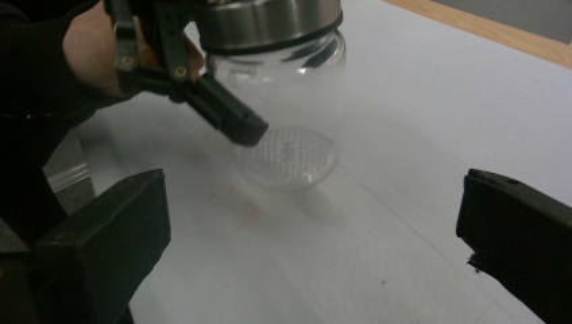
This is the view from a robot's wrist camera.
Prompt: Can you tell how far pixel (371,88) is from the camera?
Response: about 34.4 cm

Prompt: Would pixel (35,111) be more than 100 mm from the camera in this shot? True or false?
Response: true

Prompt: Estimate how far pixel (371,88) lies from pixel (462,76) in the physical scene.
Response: about 11.0 cm

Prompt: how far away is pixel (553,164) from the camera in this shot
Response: about 25.2 cm

